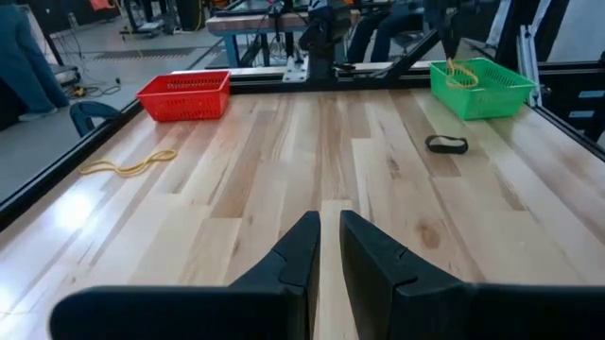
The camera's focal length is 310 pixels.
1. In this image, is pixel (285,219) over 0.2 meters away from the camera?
Yep.
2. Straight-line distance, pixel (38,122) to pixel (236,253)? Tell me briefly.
Roughly 3.486 meters.
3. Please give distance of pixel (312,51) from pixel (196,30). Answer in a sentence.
It's about 5.924 meters.
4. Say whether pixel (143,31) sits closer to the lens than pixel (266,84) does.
Nope.
